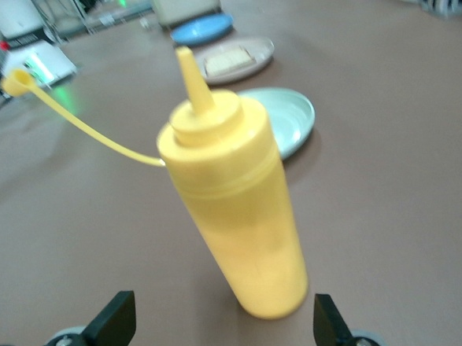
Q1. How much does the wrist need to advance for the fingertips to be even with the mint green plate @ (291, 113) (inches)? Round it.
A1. Approx. 12 in.

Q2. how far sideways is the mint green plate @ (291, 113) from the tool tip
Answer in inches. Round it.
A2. About 3 in to the right.

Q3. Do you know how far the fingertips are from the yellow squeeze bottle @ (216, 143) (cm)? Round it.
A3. approx 8 cm

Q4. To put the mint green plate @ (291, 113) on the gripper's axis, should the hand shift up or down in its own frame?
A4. Go up.

